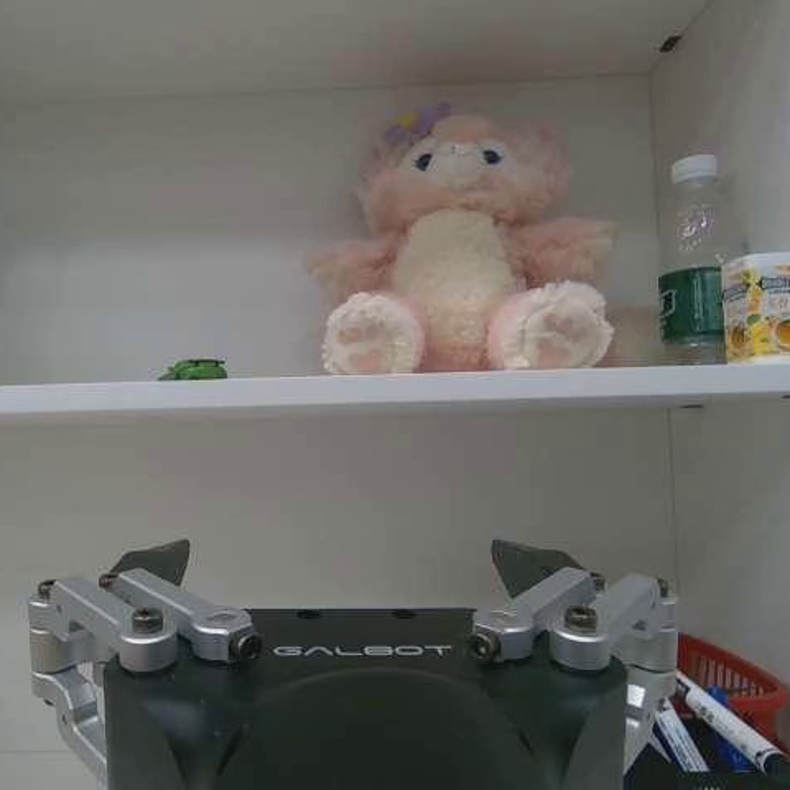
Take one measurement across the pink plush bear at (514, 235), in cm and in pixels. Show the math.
True span ≈ 21.0 cm
Opposite edges: (352, 241), (612, 233)
Apparent span = √((612 − 352)² + (241 − 233)²) = 260 px
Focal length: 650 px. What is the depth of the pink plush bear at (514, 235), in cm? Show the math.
Distance from the camera = focal length × true span ÷ apparent span = 650 × 21.0 ÷ 260 = 52.5 cm
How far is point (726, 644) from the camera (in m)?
0.552
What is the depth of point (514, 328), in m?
0.438
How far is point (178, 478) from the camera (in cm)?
65.5
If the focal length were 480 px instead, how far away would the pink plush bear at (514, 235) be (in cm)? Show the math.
Distance from the camera = focal length × true span ÷ apparent span = 480 × 21.0 ÷ 260 = 38.8 cm
